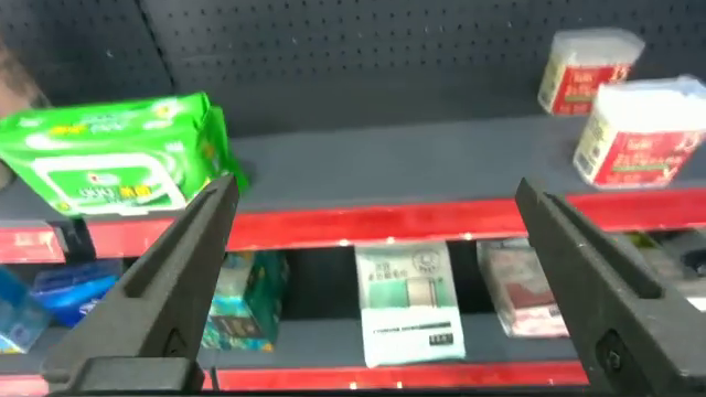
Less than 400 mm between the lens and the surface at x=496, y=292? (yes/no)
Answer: no
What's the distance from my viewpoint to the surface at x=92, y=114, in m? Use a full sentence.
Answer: The surface at x=92, y=114 is at a depth of 0.341 m.
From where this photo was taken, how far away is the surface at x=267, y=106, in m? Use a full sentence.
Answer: The z-distance from the camera to the surface at x=267, y=106 is 0.537 m.
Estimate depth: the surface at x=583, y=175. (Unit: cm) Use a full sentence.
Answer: Measured from the camera, the surface at x=583, y=175 is 36.6 cm away.
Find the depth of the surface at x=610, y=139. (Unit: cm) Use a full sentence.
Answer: The surface at x=610, y=139 has a depth from the camera of 31.9 cm.
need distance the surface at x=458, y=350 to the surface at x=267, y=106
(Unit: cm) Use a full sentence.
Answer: The straight-line distance between the surface at x=458, y=350 and the surface at x=267, y=106 is 51.6 cm.
